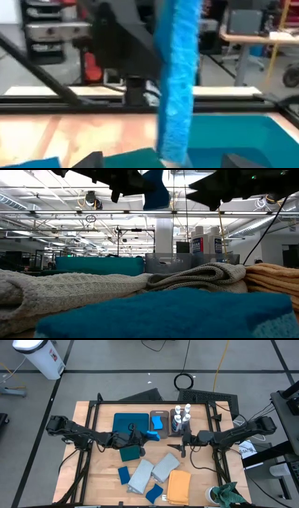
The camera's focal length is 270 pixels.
- How far to go forward till I'm level with the sponge at (176,65)?
- 6.1 cm
- The sponge at (176,65) — left of the gripper or not? True or false?
- false
- State the up/down offset of the sponge at (176,65) from the gripper's pointing line in the gripper frame.
- up by 2.9 cm
